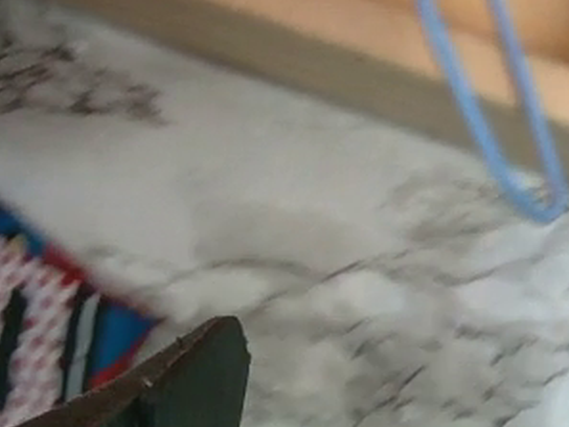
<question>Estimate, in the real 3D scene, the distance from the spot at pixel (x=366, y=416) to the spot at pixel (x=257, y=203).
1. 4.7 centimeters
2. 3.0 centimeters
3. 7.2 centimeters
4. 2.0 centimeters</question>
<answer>3. 7.2 centimeters</answer>
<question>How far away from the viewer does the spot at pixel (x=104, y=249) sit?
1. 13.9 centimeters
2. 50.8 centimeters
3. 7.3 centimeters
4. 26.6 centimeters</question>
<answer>4. 26.6 centimeters</answer>
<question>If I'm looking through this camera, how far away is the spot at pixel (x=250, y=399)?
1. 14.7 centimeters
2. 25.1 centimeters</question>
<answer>2. 25.1 centimeters</answer>
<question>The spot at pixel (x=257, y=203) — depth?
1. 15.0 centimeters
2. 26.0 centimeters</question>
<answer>2. 26.0 centimeters</answer>
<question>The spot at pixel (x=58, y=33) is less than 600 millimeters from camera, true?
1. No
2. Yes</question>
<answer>2. Yes</answer>
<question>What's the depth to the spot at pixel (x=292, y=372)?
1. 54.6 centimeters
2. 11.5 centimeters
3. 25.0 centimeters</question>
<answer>3. 25.0 centimeters</answer>
